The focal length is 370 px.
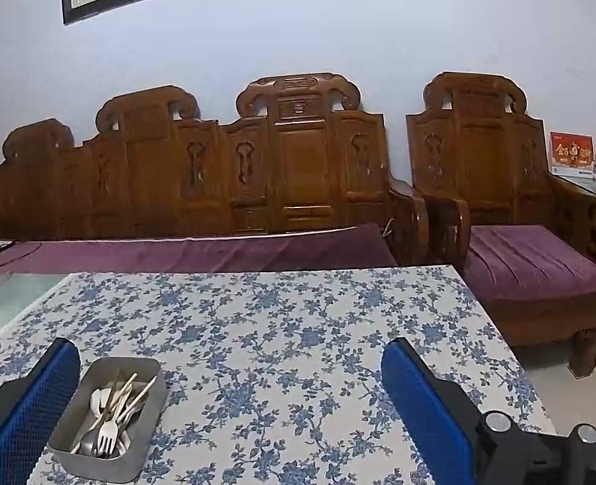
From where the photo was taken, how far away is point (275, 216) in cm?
155.3

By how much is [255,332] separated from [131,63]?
1454mm

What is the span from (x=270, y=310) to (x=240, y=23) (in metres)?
1.276

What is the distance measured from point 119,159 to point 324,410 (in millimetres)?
1517

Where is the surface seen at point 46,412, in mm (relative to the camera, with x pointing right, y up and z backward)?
(-67, -48, -77)

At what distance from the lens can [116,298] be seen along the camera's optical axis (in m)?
0.826

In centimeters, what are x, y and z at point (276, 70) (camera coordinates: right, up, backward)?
(-7.1, 73.1, -147.1)

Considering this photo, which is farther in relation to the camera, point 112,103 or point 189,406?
point 112,103

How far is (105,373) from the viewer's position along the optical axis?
1.724 ft

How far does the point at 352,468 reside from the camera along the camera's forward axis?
397 millimetres

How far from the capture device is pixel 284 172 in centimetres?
153.2

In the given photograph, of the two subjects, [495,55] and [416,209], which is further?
[495,55]

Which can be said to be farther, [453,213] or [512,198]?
[512,198]

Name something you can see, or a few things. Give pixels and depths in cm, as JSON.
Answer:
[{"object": "matching armchair", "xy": [511, 207], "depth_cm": 145.8}, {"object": "tin", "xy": [136, 461], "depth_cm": 37.5}]

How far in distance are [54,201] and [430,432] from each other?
2012 millimetres

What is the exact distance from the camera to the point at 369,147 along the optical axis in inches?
59.01

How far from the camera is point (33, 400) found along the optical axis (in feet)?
0.235

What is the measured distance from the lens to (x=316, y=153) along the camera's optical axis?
1.517m
